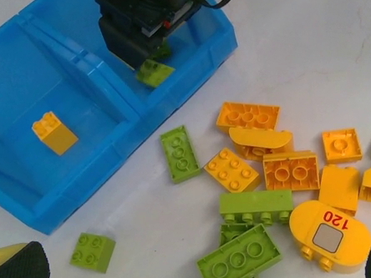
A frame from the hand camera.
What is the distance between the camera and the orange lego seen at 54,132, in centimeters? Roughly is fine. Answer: 40 cm
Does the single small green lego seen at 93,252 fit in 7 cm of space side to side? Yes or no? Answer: yes
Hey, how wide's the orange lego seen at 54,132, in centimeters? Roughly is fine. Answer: 3 cm
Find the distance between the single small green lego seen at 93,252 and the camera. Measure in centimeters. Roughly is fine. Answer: 32 cm
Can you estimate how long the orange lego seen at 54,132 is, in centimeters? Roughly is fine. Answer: 5 cm
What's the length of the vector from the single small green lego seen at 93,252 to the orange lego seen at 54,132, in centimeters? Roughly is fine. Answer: 16 cm
